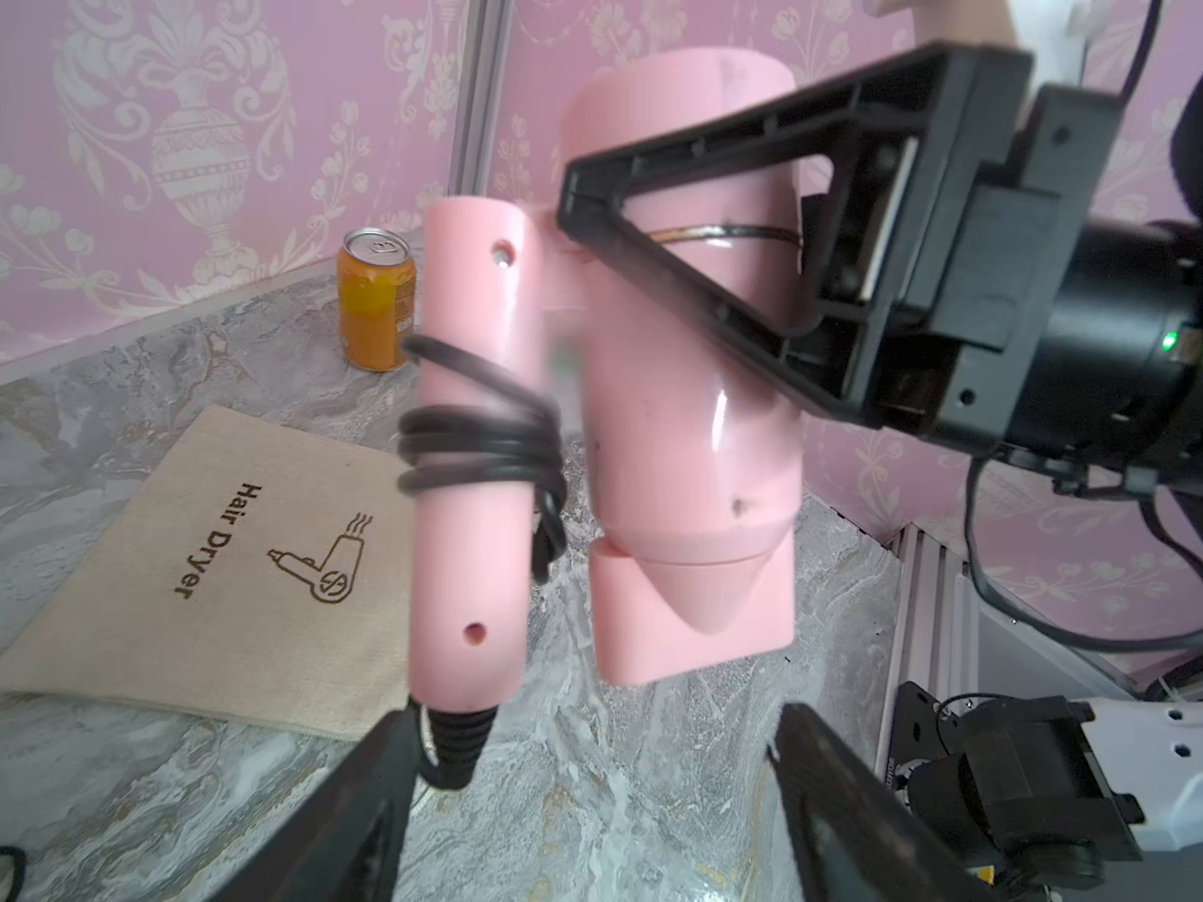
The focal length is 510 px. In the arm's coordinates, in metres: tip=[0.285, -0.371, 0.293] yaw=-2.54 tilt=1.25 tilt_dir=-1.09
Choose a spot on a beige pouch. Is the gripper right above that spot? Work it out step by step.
Beige pouch: pixel (195, 561)
Where the gripper would land: (437, 886)
Gap right in the image: about -0.198 m
Gap up in the image: about 0.157 m
Image right, in the arm's axes = (cos(yaw), sin(yaw)) = (cos(-2.54), sin(-2.54)) = (-0.824, -0.566)
Image up, in the arm's axes = (-sin(yaw), cos(yaw)) = (0.566, -0.824)
Move = gap right * image right + gap up * image up = -0.198 * (-0.824, -0.566) + 0.157 * (0.566, -0.824) = (0.252, -0.017) m
Goal = tip + move = (0.285, -0.371) + (0.252, -0.017) = (0.537, -0.388) m
Length of the move = sqrt(0.252^2 + (-0.017)^2) = 0.253 m
Lined up (within 0.02 m)? 0.253 >= 0.02, so no
